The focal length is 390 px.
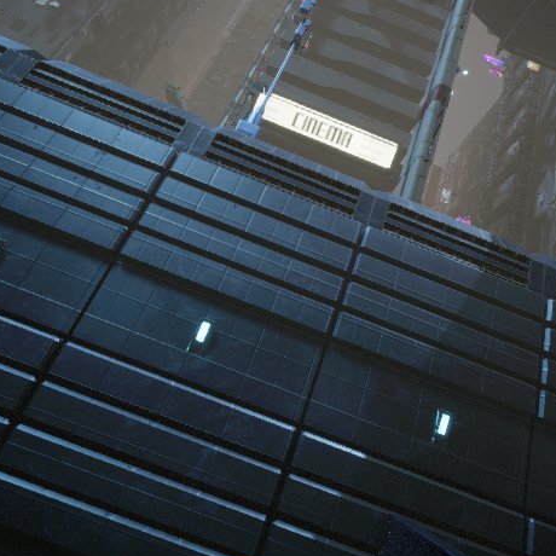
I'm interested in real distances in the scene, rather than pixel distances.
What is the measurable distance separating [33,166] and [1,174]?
794 millimetres

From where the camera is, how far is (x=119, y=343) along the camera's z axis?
386 inches

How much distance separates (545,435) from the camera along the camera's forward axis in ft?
33.3

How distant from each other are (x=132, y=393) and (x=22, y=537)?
129 inches

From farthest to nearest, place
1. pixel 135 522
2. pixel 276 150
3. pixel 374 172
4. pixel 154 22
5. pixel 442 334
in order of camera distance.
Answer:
pixel 154 22
pixel 374 172
pixel 276 150
pixel 442 334
pixel 135 522

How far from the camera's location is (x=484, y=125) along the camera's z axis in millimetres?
44286

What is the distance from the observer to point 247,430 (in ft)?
30.4

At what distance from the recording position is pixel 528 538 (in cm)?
921

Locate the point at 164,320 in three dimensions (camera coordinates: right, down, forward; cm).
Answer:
(-283, 106, 1010)

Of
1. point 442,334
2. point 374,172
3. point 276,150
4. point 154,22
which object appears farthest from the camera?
point 154,22

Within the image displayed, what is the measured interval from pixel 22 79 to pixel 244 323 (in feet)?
33.7

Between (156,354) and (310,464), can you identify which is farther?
(156,354)

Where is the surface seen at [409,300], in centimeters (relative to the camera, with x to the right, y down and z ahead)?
(377, 62, 1084)

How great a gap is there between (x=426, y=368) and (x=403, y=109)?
24.2 metres

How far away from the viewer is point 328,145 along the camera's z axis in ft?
84.3

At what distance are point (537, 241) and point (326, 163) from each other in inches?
619

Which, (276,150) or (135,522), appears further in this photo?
(276,150)

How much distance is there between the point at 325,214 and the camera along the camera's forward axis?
11.3 metres

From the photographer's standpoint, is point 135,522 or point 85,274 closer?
point 135,522

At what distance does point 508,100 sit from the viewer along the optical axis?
3733cm

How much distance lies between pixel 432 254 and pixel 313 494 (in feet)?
23.5

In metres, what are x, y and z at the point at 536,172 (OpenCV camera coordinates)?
(20.56, -8.44, 29.07)

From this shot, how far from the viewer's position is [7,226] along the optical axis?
1044 cm
